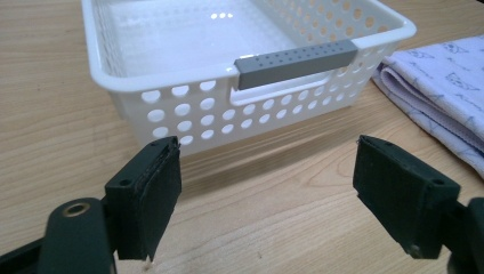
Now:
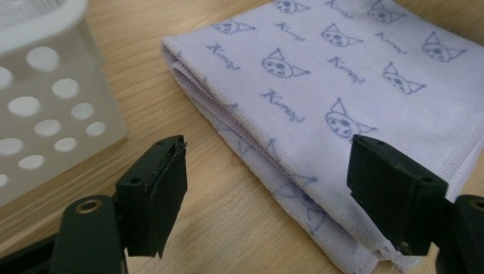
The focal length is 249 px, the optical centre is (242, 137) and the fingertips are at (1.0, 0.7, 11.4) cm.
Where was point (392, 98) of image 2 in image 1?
out of view
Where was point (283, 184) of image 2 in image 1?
[469, 148]
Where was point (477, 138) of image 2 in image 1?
out of view
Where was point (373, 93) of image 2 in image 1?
out of view
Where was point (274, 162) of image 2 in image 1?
[464, 134]
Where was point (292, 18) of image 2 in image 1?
[456, 56]
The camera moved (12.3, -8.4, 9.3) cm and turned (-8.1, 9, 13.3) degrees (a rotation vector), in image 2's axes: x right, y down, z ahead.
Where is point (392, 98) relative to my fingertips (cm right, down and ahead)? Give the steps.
In image 1: out of view, so can't triangulate
Depth ≈ 15.2 cm
Right of the camera = (x − centre x) × depth / focal length = (392 − 242) × 15.2 / 249 = 9.2 cm
Down from the camera = (y − centre y) × depth / focal length = (98 − 137) × 15.2 / 249 = -2.4 cm
From the fingertips = (right, down, depth) − fingertips = (9.2, -2.4, 15.2) − (1.0, 0.7, 11.4) = (8.2, -3.1, 3.8) cm
Would closing now pinch that exact spot? no
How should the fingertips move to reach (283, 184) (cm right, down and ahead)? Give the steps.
In image 1: (469, 148)
Lens distortion: small
With the camera's turn undone = (469, 148) rotated by (8.1, -9, -13.3) degrees = (402, 71)
Parallax in x = 402 − 283 = 119 px
Pixels from centre = 402 − 242 = 160 px
Depth = (focal length × move right − pixels from centre × move ahead) / parallax = (249 × 12.3 − 160 × 9.3) / 119 = (3062.7 − 1488) / 119 = 1574.7 / 119 = 13.2 cm
Right of the camera = (x − centre x) × depth / focal length = (283 − 242) × 13.2 / 249 = 2.2 cm
Down from the camera = (y − centre y) × depth / focal length = (184 − 137) × 13.2 / 249 = 2.5 cm
From the fingertips = (right, down, depth) − fingertips = (2.2, 2.5, 13.2) − (1.0, 0.7, 11.4) = (1.2, 1.8, 1.8) cm
Would closing now pinch that exact spot? no
